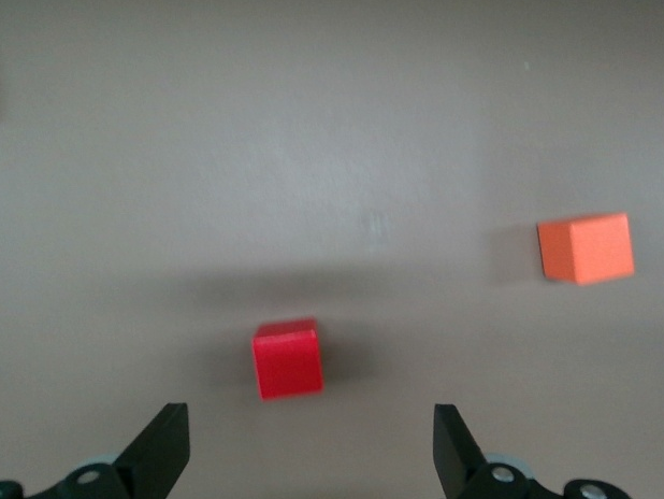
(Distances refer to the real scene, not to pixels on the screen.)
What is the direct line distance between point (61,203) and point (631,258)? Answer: about 465 millimeters
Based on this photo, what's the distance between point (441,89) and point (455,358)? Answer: about 238 millimeters
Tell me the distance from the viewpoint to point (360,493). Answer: about 376 millimeters
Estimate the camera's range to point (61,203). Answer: about 343 millimeters
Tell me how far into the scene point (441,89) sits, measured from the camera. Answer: about 359 millimeters
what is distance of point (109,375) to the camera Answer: about 354 millimeters
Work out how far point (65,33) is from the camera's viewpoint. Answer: about 335 millimeters
